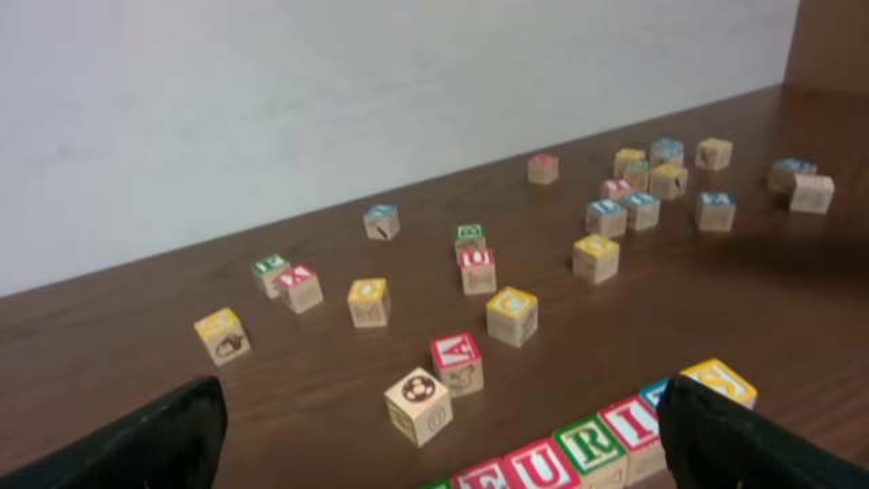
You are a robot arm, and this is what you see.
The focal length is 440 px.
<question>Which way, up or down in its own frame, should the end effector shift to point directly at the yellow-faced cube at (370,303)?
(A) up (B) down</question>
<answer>(B) down</answer>
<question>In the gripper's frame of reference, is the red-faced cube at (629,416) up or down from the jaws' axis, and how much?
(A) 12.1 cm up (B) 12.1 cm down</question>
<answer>(B) 12.1 cm down</answer>
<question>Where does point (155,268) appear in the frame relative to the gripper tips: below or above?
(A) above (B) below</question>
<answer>(A) above</answer>
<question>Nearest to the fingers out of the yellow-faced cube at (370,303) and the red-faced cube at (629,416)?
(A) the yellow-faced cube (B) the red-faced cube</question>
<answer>(B) the red-faced cube</answer>
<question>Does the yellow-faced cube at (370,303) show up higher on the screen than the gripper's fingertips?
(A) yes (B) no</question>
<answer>(A) yes</answer>
